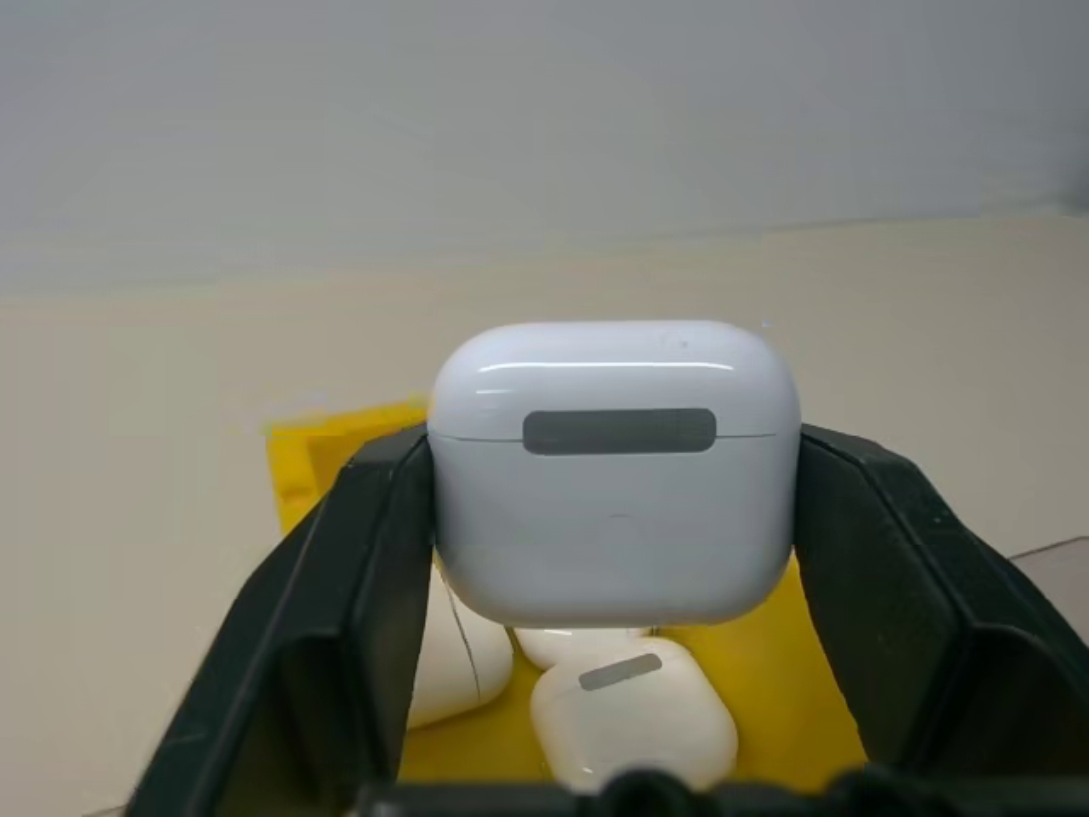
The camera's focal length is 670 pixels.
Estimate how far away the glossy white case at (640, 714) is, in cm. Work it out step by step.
Actual size ~ 5.2 cm
Edge pixels: (533, 719), (727, 710)
Size in the image = sqrt((727 - 533)**2 + (719 - 710)**2) = 194 px
Depth = focal length * actual size / size in the image = 670 * 5.2 / 194 = 18.0 cm
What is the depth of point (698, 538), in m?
0.09
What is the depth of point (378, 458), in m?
0.08
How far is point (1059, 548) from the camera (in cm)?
27.4
